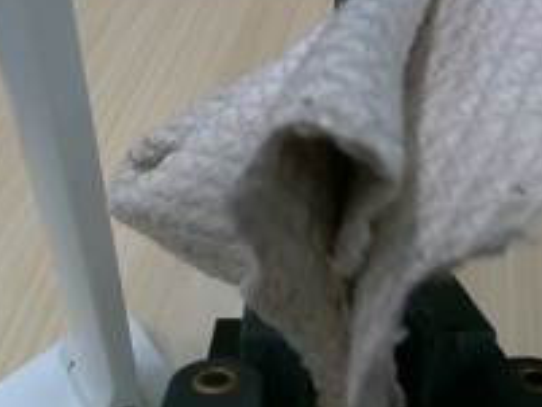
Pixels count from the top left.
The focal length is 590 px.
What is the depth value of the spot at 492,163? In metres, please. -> About 0.055m
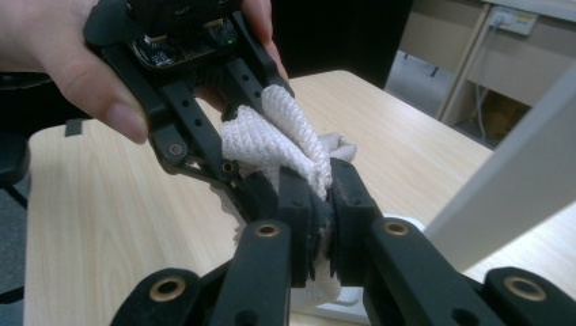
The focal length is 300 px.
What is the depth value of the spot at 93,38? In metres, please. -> About 0.119m
